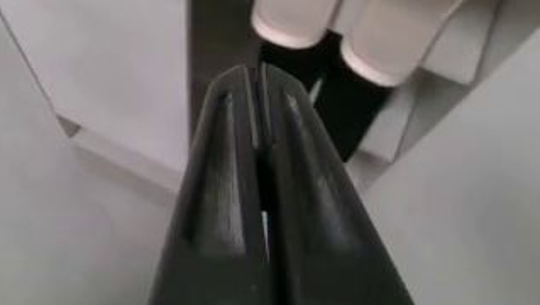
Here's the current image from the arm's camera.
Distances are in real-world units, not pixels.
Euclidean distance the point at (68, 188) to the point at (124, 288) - 22.9 cm.
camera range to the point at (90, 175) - 109.6 cm.
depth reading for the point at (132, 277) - 106.8 cm.
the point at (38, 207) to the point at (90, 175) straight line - 12.3 cm.
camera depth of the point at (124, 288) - 106.1 cm.
